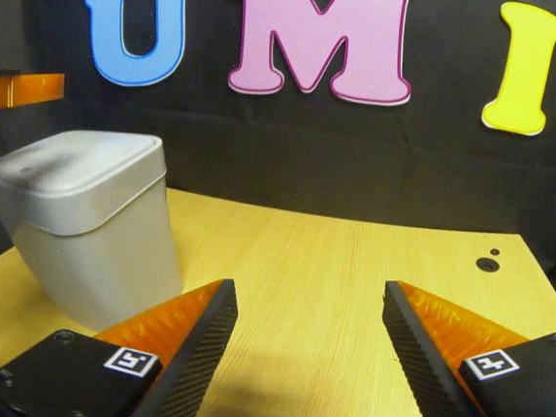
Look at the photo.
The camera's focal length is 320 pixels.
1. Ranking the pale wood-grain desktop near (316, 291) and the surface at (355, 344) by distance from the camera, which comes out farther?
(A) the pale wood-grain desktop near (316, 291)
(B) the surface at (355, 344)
A
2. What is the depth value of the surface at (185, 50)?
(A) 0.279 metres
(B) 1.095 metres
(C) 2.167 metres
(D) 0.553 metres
D
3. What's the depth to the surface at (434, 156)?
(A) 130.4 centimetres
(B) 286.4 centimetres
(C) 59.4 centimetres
C
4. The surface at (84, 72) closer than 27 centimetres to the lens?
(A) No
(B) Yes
A
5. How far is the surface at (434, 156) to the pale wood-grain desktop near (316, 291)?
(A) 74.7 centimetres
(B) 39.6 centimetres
B
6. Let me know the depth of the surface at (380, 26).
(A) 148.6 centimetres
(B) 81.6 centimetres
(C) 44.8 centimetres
C
